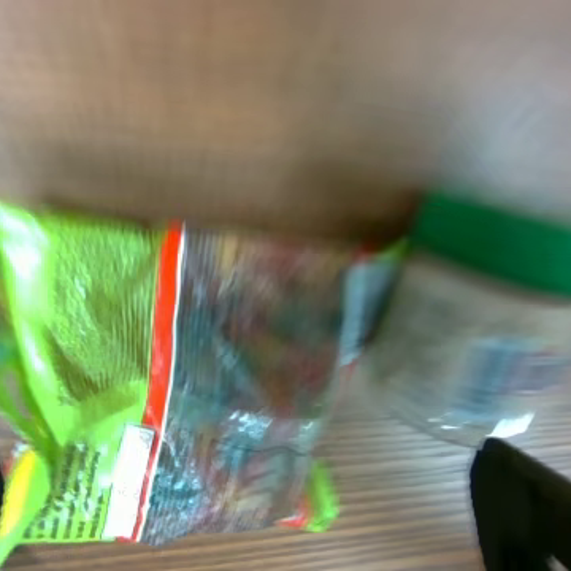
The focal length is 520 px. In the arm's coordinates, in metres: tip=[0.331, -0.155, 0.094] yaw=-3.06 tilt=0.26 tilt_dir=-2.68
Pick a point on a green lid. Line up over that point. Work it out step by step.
Green lid: pixel (543, 251)
Where the gripper would land: (177, 306)
Offset right in the image ≈ 0.110 m
Offset up in the image ≈ 0.020 m
Image right, in the arm's axes = (cos(yaw), sin(yaw)) = (cos(-3.06), sin(-3.06)) = (-0.997, -0.082)
Image up, in the arm's axes = (-sin(yaw), cos(yaw)) = (0.082, -0.997)
Move = offset right × image right + offset up × image up = 0.110 × (-0.997, -0.082) + 0.020 × (0.082, -0.997) = (-0.108, -0.029) m
Target = tip + move = (0.331, -0.155) + (-0.108, -0.029) = (0.223, -0.184) m
Distance to move = √((-0.108)² + (-0.029)²) = 0.112 m
Lined up already (within 0.02 m)? 0.112 ≥ 0.02, so no
